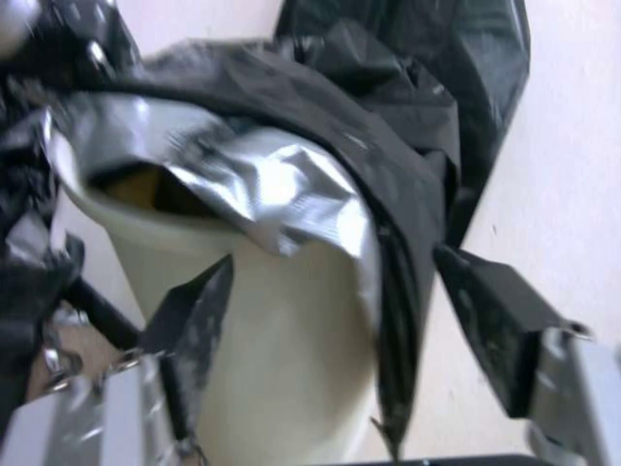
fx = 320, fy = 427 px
distance from camera to pixel (558, 86)?
A: 0.21 meters B: 0.38 meters
Answer:
B
what is distance of pixel (49, 294) to the camera
A: 0.59 meters B: 1.21 meters
Answer:
A
Which one is less deep in the scene, pixel (65, 326) or pixel (515, 151)?
A: pixel (65, 326) B: pixel (515, 151)
Answer:
B
What's the range from the camera to pixel (543, 175)?
A: 0.27 meters B: 0.39 meters C: 0.19 meters
Answer:
B
From the camera, how far is pixel (103, 340)?
A: 0.63 meters B: 0.09 meters C: 0.18 meters D: 0.33 meters
Answer:
A
Please report the distance between the lens and pixel (385, 33).
A: 0.38 meters B: 0.27 meters C: 0.55 meters D: 0.78 meters
Answer:
A
